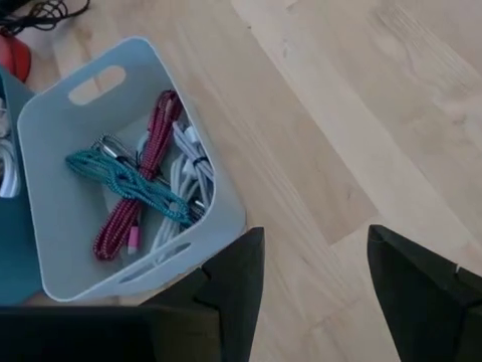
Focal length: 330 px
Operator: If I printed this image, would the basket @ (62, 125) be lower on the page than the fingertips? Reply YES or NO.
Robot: NO
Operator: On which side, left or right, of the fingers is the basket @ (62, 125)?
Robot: Left!
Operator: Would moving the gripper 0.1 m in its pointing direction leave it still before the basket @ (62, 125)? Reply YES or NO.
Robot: YES
